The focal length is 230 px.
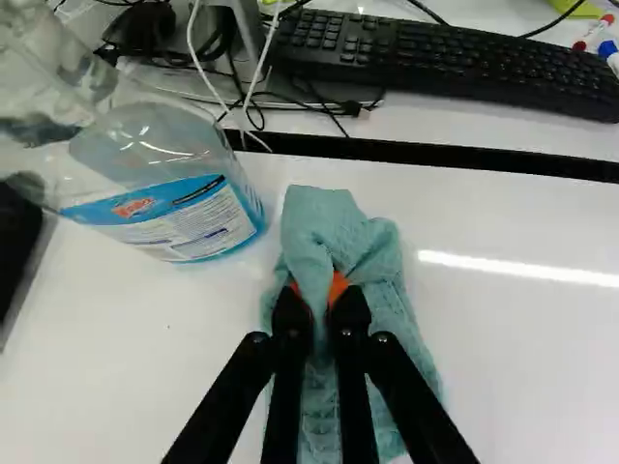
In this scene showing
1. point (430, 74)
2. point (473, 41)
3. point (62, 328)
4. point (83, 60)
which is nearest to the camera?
point (83, 60)

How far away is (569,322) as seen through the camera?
0.663 ft

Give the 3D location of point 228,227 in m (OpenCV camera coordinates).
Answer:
(-0.071, -0.010, 0.182)

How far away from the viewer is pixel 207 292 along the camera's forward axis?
0.719 feet

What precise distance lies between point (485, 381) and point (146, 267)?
0.33 m

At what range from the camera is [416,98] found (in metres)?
0.29

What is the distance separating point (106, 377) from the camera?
196 mm

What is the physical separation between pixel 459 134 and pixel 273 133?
220 millimetres

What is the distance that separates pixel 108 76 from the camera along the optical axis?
0.323 ft

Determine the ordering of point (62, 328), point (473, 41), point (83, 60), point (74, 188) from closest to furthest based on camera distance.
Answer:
1. point (83, 60)
2. point (74, 188)
3. point (62, 328)
4. point (473, 41)

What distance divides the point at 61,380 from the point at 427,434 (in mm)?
296

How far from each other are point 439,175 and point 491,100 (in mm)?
123

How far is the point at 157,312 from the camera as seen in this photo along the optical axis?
214 millimetres

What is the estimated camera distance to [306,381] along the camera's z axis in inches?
4.97

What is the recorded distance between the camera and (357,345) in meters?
0.11

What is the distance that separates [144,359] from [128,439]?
6.1 cm

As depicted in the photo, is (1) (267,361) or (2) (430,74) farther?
(2) (430,74)

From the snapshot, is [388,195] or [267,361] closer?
[267,361]

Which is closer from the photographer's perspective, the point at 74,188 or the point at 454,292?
the point at 74,188

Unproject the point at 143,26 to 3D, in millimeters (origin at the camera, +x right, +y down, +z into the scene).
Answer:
(-223, -274, 283)

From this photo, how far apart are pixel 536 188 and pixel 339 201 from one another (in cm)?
24.1

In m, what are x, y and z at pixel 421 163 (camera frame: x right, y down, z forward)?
(0.121, -0.091, 0.271)

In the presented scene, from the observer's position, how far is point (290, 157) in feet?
0.88
